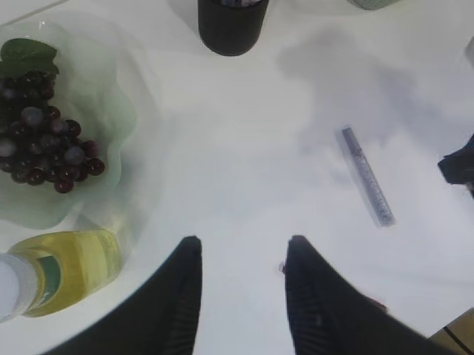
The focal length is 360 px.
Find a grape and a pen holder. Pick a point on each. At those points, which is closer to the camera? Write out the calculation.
Grape: at (75, 155), depth ≈ 35.6 cm
Pen holder: at (229, 29), depth ≈ 40.8 cm
Compare the depths: 35.6 < 40.8
Answer: grape
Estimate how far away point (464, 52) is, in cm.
49.9
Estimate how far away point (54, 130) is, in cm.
35.6
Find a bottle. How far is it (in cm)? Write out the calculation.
Position in the image: (49, 271)
Opposite edges: (52, 233), (63, 307)
Apparent size = √((63 − 52)² + (307 − 233)²) = 75 px
True size ≈ 5.7 cm
Depth = focal length × true size ÷ apparent size = 360 × 5.7 ÷ 75 = 27.4 cm
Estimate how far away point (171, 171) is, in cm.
43.7
